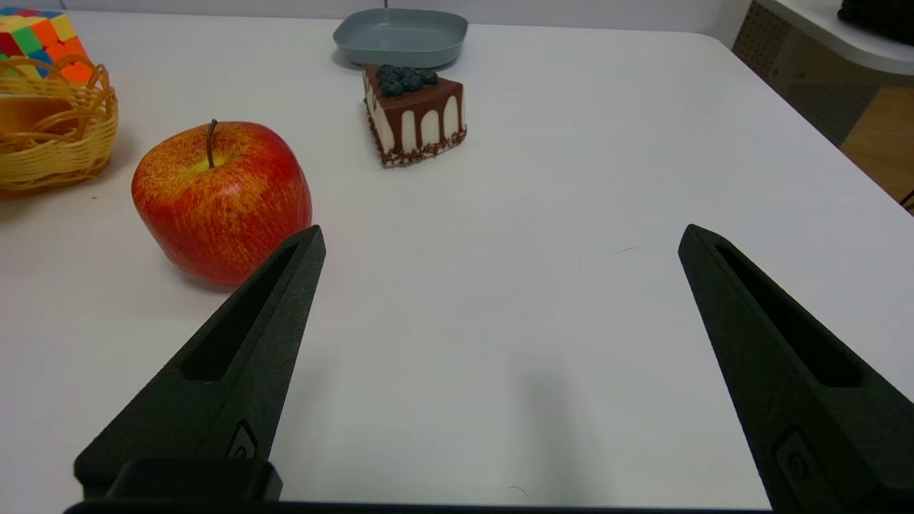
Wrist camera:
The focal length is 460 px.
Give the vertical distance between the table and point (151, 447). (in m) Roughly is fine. 0.12
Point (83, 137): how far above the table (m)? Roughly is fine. 0.04
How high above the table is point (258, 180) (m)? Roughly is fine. 0.06
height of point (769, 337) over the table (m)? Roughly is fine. 0.12
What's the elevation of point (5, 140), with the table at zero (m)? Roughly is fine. 0.05
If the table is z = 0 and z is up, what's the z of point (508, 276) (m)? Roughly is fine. 0.00
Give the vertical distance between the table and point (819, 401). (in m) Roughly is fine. 0.12
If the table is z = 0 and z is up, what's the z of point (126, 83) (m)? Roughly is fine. 0.00
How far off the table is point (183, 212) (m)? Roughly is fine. 0.06
